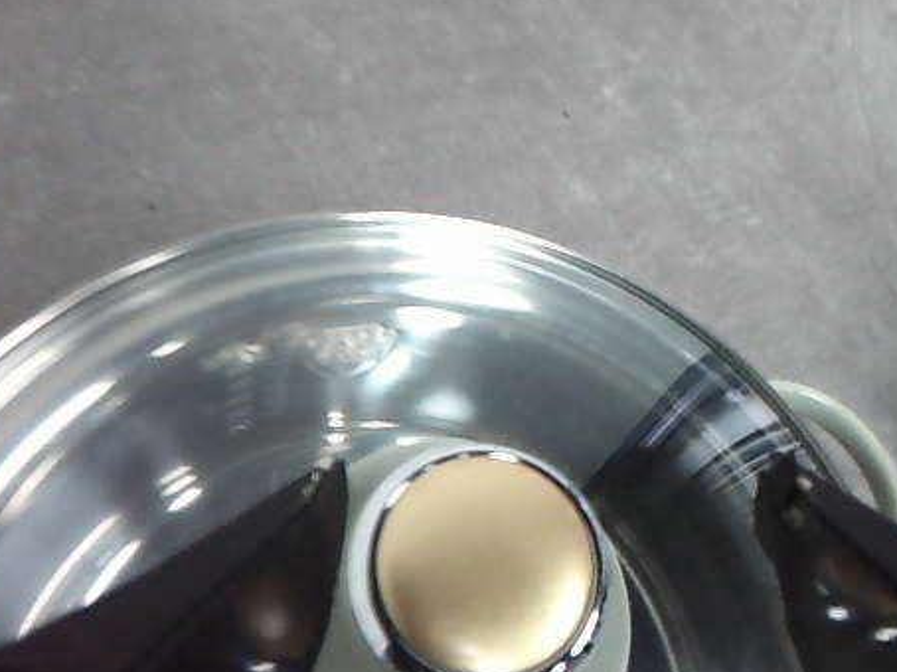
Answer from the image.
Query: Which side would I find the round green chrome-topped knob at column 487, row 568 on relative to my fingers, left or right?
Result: left
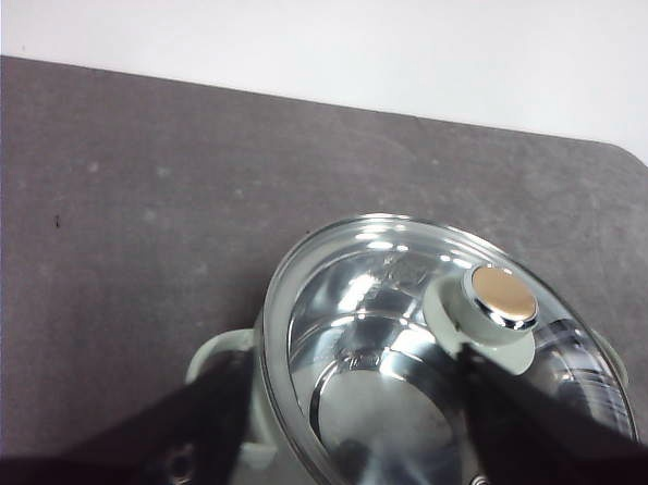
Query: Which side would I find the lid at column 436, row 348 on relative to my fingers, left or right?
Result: right
